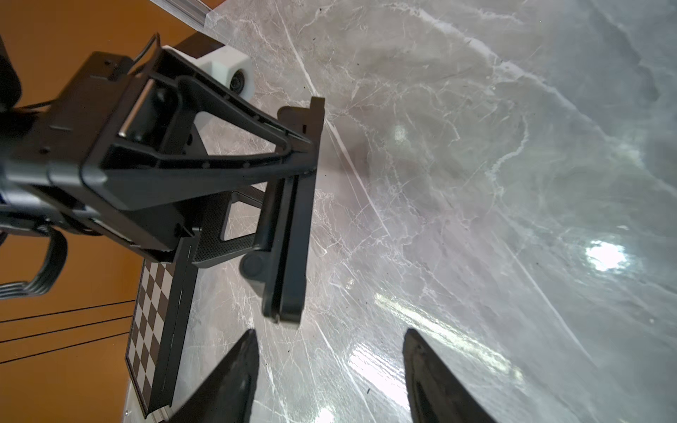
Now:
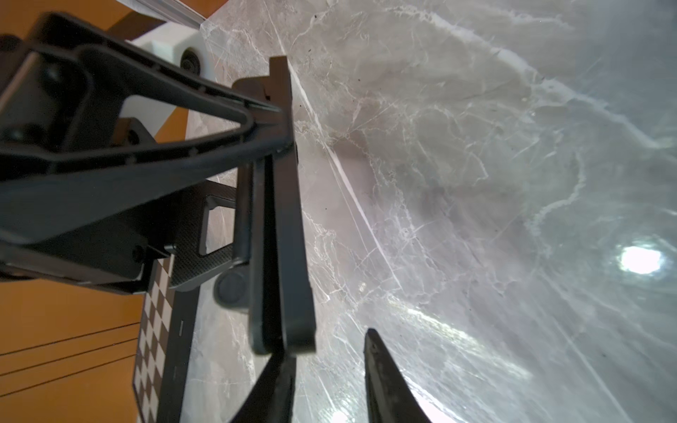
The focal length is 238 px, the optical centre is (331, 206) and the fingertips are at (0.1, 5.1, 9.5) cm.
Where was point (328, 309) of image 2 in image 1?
[325, 261]
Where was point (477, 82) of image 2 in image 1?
[453, 64]
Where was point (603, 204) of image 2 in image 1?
[540, 152]
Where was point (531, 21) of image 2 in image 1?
[494, 17]
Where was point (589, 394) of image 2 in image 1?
[526, 294]
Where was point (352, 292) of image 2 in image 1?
[347, 243]
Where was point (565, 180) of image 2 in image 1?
[515, 137]
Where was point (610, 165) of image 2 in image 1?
[545, 123]
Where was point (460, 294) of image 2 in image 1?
[436, 233]
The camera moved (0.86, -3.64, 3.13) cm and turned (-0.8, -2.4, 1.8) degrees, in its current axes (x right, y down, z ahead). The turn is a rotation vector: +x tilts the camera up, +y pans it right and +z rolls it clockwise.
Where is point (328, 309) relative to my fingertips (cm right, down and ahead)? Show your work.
In image 1: (325, 261)
Lens distortion: small
With the camera's turn undone = (325, 261) rotated by (0.8, 2.4, -1.8) degrees = (337, 258)
Parallax in y = 258 − 309 = -51 px
Pixels from centre = 258 − 206 = 52 px
Depth = (focal length × move down − pixels from centre × move ahead) / parallax = (238 × (-3.64) − 52 × 3.13) / (-51) = (-866.32 − 162.76) / (-51) = -1029.08 / (-51) = 20.2 cm
Right of the camera ≈ -0.2 cm
Down from the camera ≈ 8.2 cm
Offset = (right, down, depth) − fingertips = (-0.2, 8.2, 20.2) − (0.1, 5.1, 9.5) = (-0.3, 3.1, 10.7) cm
Between the fingers? no
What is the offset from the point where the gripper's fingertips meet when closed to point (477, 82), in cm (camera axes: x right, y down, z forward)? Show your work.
In image 1: (453, 64)
Lens distortion: small, but non-square pixels can throw off triangulation
Estimated depth ≈ 14.8 cm
Right of the camera ≈ 9.2 cm
Down from the camera ≈ -7.2 cm
Offset = (right, down, depth) − fingertips = (9.2, -7.2, 14.8) − (0.1, 5.1, 9.5) = (9.1, -12.3, 5.3) cm
Between the fingers? no
